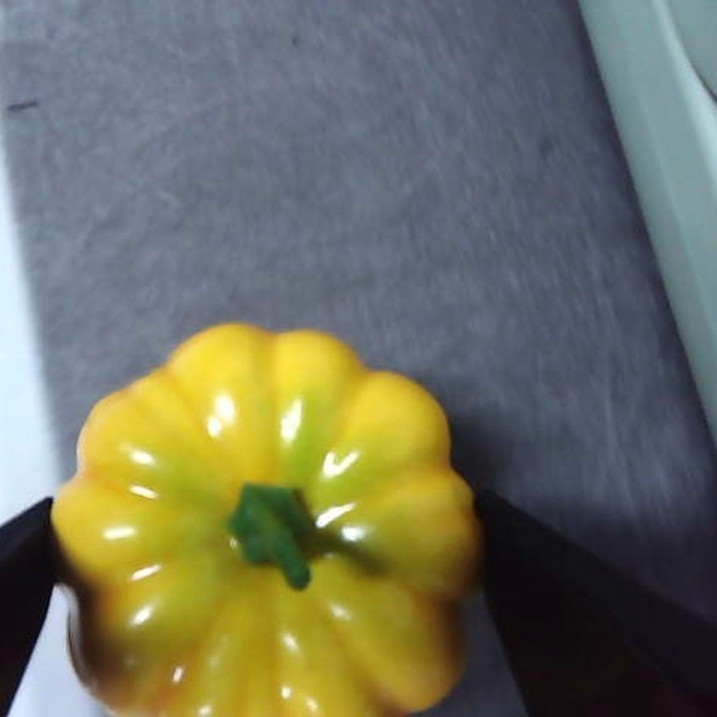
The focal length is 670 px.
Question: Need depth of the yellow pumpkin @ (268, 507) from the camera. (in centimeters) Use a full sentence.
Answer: The camera sees the yellow pumpkin @ (268, 507) at a depth of 9.5 cm.

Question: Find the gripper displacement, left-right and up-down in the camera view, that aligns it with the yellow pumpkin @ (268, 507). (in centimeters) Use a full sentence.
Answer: Centering the claw on the yellow pumpkin @ (268, 507) means moving it 0.1 cm to the left and 1.8 cm up.

